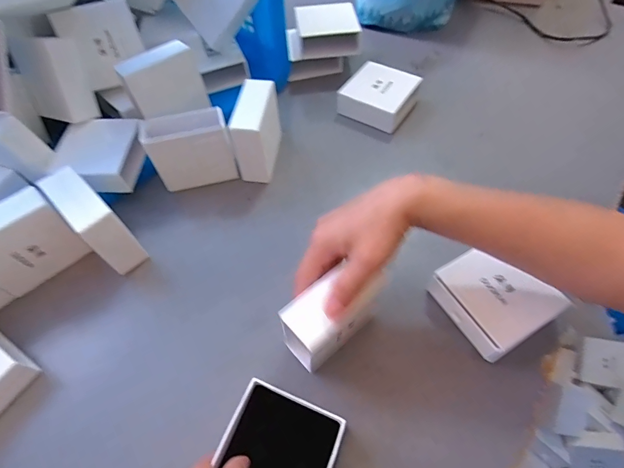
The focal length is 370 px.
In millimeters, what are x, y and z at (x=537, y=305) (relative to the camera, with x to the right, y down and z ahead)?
(211, 67, 346)

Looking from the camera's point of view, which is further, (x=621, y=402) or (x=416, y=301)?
(x=621, y=402)

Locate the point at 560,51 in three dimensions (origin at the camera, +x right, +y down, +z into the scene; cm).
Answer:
(41.3, -30.3, 61.4)

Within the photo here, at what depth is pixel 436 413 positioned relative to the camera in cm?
34.6

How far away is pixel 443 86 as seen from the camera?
62.5 cm

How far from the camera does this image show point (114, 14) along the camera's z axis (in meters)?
0.468

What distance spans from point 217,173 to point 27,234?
0.211 m

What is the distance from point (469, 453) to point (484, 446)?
16 mm

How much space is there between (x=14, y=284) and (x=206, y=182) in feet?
0.769

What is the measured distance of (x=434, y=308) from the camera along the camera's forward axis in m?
0.390

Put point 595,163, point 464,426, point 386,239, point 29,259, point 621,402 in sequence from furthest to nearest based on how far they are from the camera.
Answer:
1. point 621,402
2. point 595,163
3. point 29,259
4. point 464,426
5. point 386,239

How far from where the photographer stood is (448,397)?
353mm

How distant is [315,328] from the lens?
0.951 feet

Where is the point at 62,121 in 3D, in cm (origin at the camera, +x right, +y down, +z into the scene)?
(-31.7, -14.3, 47.1)

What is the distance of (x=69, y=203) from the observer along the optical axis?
0.369 metres

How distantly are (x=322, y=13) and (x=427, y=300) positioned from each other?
0.464m

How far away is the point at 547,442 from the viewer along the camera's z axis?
72.5 cm

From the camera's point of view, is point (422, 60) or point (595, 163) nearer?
point (595, 163)

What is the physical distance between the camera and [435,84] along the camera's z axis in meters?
0.615

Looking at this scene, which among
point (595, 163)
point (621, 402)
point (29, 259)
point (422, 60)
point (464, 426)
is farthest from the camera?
point (621, 402)

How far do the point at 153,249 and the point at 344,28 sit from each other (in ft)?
1.395

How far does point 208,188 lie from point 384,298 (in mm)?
262

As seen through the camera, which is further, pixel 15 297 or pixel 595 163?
pixel 595 163
